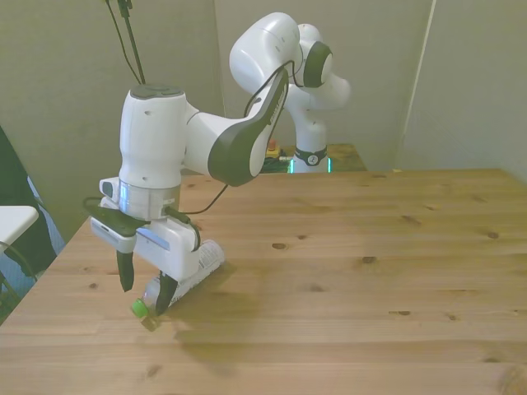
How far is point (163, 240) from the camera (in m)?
0.457
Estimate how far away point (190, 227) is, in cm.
44.3
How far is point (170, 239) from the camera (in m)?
0.443
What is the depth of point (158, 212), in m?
0.454
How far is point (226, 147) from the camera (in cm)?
45.3
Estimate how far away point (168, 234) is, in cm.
44.3
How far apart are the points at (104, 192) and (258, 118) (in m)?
0.264
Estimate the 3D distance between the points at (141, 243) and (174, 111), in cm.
20.6
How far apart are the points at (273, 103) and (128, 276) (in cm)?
39.1
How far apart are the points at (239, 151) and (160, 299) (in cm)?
26.6
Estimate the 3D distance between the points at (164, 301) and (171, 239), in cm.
14.4
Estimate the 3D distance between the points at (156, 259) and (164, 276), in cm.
2.9
